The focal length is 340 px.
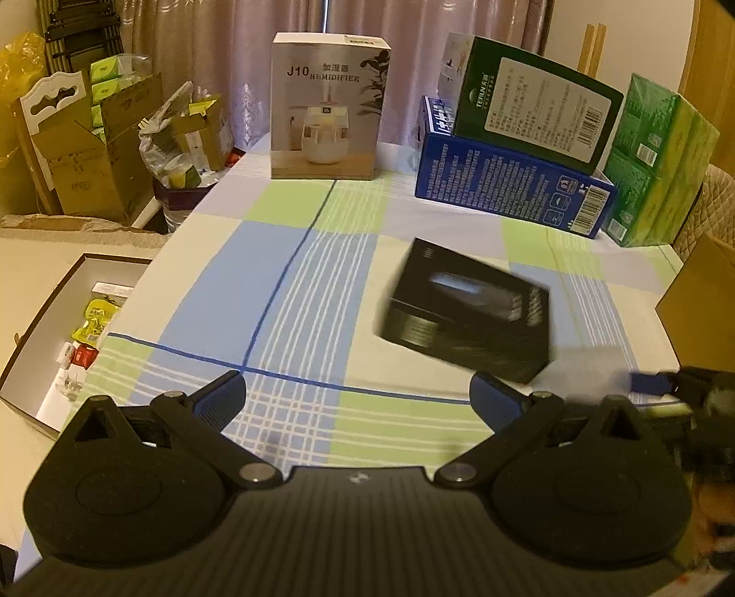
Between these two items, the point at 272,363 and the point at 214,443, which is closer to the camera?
the point at 214,443

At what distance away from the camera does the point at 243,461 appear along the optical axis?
0.206 feet

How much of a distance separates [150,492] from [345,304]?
23.9 cm

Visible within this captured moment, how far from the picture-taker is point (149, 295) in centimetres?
26.4

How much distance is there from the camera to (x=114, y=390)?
7.77 inches

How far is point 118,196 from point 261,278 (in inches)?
30.98

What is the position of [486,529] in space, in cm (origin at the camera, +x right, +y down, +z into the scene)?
(2.1, 3.9, 4.4)

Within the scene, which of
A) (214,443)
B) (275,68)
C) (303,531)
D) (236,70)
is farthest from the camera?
(236,70)

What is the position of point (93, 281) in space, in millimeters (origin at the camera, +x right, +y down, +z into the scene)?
(-541, -19, 547)

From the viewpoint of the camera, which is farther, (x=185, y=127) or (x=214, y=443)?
(x=185, y=127)

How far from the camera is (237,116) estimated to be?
127.6 centimetres

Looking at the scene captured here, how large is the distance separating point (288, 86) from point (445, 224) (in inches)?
9.55

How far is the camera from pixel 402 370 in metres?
0.24

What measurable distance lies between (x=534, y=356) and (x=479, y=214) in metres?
0.24

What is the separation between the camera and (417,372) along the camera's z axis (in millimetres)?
243

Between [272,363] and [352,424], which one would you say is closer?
[352,424]

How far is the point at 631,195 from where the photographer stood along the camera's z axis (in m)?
0.38

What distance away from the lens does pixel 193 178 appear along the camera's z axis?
0.82m

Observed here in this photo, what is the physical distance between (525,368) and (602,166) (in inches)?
16.50

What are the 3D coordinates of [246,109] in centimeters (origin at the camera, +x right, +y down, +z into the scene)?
(-47.6, -76.8, 125.8)

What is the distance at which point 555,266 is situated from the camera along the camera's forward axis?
354 mm

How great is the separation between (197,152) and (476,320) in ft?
2.88

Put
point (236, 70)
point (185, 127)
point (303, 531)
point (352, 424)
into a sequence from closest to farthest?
point (303, 531)
point (352, 424)
point (185, 127)
point (236, 70)
